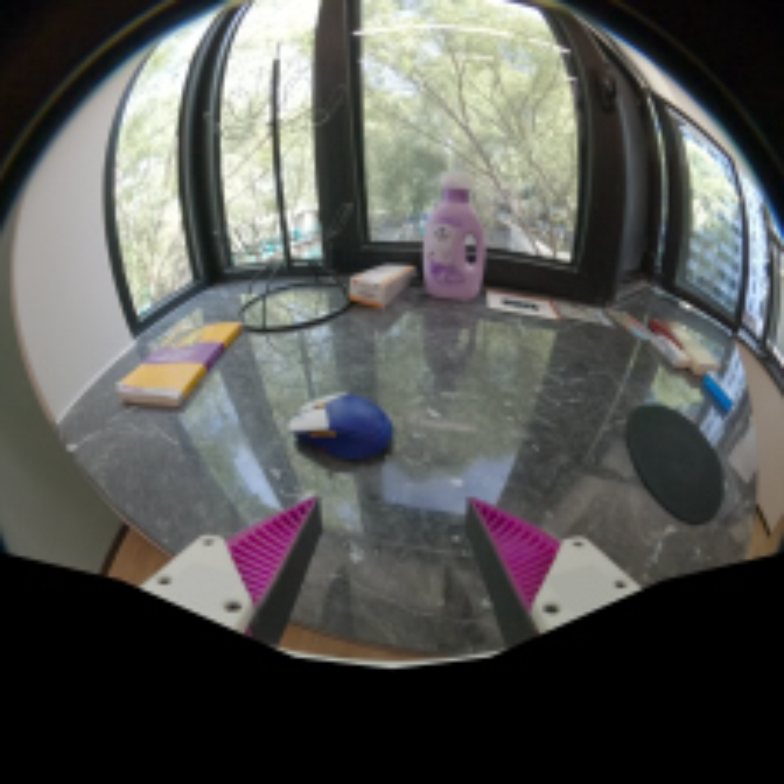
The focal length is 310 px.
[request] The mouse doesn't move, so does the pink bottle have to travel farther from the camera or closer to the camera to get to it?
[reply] closer
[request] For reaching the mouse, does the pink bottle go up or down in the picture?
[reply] down
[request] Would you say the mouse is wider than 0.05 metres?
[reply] yes
